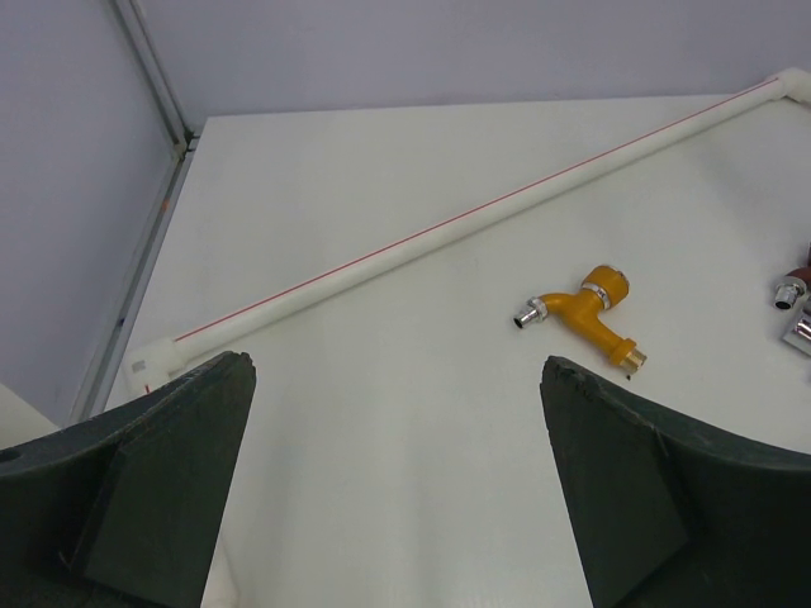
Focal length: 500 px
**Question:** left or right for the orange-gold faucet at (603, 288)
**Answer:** right

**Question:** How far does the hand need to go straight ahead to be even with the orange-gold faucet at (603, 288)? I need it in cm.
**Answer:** approximately 22.0 cm

